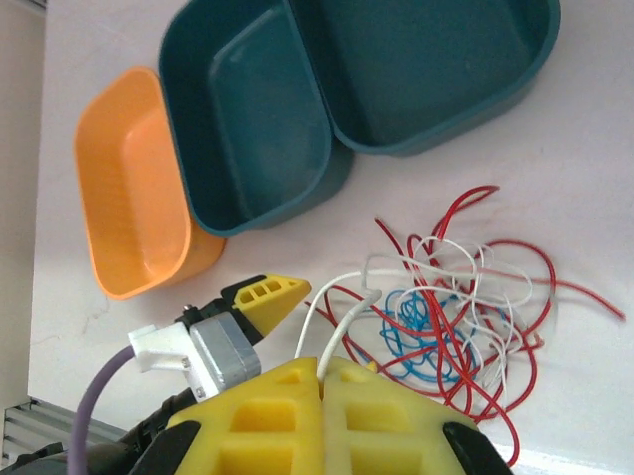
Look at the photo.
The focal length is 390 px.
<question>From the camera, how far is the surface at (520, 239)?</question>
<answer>The estimated depth of the surface at (520, 239) from the camera is 29.4 cm.</answer>
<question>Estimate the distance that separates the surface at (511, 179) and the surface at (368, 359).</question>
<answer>The direct distance between the surface at (511, 179) and the surface at (368, 359) works out to 19.0 cm.</answer>
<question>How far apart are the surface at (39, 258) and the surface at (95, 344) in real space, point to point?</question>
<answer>Measured in 3D, the distance from the surface at (39, 258) to the surface at (95, 344) is 19.9 cm.</answer>
